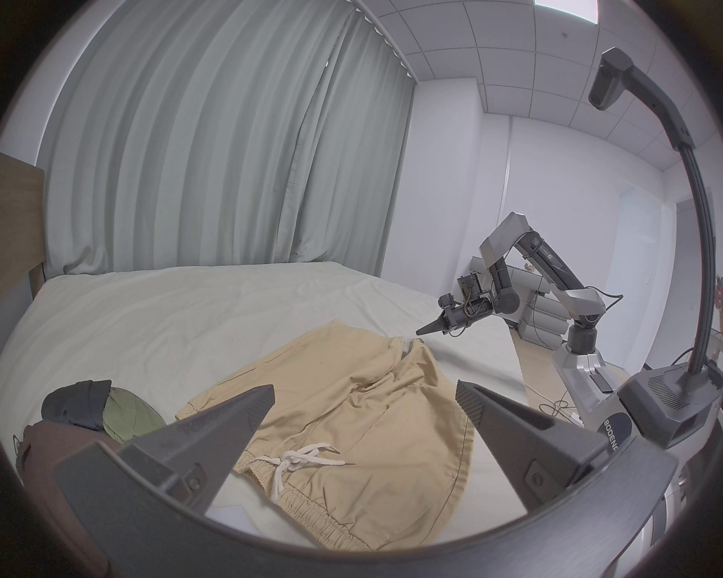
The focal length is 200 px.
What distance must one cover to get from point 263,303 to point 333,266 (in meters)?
1.00

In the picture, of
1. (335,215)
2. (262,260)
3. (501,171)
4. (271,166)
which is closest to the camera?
(271,166)

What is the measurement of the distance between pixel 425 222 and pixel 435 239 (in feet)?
0.72

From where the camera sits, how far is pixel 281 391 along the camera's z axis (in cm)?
27.2

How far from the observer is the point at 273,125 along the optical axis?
2.972 ft

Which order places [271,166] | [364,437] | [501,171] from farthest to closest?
[501,171], [271,166], [364,437]

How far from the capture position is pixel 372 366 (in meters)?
0.37

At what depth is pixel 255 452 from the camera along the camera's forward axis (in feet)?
0.56

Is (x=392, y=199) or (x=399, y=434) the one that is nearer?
(x=399, y=434)

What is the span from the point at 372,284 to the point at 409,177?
1.55 meters

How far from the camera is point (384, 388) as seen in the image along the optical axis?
0.35m

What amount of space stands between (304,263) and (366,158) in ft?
3.79

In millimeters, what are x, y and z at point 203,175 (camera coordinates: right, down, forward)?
(-816, -587, 741)

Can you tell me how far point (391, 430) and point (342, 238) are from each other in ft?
5.54

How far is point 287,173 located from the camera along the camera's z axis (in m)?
1.13

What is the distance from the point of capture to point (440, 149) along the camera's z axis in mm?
1793

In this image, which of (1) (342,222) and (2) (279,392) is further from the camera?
(1) (342,222)

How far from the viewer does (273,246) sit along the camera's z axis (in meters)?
1.26

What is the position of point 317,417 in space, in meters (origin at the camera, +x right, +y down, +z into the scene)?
(-0.062, 0.181, 0.241)

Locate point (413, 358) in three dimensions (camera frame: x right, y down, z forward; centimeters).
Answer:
(12.3, 16.3, 44.0)

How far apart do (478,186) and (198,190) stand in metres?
2.80

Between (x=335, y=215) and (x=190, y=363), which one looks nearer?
(x=190, y=363)

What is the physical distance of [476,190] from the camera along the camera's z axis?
6.911ft
